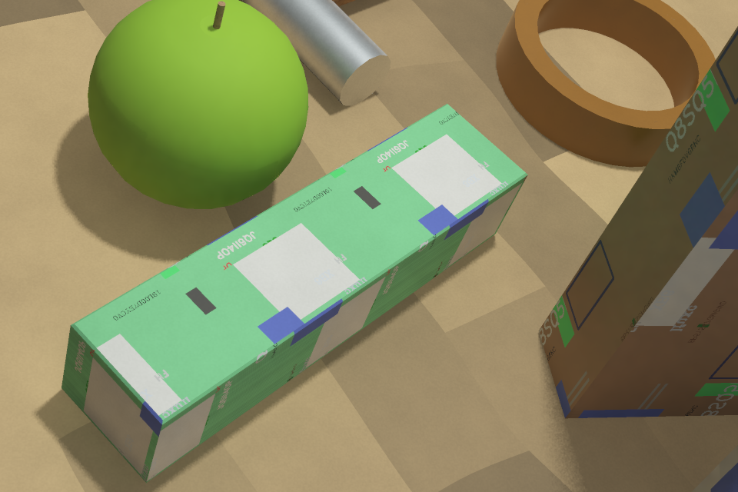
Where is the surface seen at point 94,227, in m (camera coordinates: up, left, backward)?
(0.007, 0.097, -0.438)

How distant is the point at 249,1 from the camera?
0.518m

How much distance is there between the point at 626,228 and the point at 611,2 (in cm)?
20.2

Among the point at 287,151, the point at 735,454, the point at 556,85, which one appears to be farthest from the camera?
the point at 556,85

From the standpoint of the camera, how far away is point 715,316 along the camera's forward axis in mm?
400

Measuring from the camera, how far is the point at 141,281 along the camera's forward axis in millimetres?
429

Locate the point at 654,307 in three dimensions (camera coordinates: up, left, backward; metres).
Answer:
(-0.019, -0.090, -0.389)

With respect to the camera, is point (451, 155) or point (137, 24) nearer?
point (137, 24)

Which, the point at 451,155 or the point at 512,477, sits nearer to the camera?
the point at 512,477

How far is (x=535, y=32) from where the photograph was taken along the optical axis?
53.4 centimetres

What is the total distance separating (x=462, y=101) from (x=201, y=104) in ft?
0.525

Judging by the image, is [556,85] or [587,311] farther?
[556,85]

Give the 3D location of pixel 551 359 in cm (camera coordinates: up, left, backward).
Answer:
(-4.1, -6.6, -45.1)

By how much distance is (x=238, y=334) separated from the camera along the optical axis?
380 mm

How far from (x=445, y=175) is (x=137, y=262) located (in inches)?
4.48

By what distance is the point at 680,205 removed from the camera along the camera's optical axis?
37.2cm

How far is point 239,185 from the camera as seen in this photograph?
0.423 meters

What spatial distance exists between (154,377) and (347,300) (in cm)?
7.2

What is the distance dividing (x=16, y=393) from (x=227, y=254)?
79 millimetres

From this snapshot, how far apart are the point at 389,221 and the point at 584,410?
0.317ft

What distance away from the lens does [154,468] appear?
0.378 meters

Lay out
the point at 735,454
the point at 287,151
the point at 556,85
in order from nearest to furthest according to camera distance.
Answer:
the point at 735,454, the point at 287,151, the point at 556,85

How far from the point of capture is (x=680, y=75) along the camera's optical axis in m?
0.565
